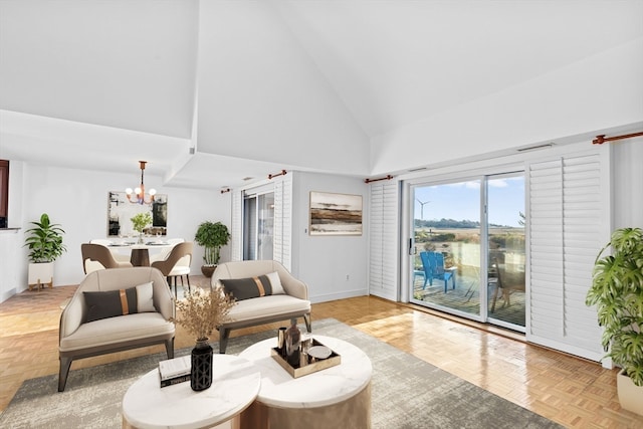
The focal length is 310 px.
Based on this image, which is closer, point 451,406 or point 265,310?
point 451,406

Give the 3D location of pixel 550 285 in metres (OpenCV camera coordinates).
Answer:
(2.58, 0.80, 3.50)

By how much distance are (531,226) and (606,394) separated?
1.77m

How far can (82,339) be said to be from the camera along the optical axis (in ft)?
8.30

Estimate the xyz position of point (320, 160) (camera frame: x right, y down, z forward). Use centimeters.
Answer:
(-1, -88, 501)

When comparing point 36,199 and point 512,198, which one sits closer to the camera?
point 512,198

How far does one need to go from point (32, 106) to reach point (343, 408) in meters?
4.27

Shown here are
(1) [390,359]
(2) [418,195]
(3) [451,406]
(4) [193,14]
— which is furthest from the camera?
(2) [418,195]

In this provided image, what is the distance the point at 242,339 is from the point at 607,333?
3503 millimetres

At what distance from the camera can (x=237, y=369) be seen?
203 cm

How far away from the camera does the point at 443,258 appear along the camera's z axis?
4.92 meters

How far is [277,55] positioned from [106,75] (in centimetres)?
213

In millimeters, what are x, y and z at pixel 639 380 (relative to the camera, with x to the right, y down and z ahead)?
(2337, 1219, 2281)

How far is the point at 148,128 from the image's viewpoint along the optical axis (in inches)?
159

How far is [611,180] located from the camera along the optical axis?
3057 mm

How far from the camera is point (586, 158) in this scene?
325 cm

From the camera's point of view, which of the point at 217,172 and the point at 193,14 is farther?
the point at 217,172

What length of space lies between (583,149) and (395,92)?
2.34m

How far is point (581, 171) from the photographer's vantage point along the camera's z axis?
10.8 ft

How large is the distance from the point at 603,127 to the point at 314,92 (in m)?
3.54

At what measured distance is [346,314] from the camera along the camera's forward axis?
15.3ft

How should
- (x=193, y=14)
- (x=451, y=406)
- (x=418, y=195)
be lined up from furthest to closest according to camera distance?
1. (x=418, y=195)
2. (x=193, y=14)
3. (x=451, y=406)

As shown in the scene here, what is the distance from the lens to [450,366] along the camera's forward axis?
119 inches
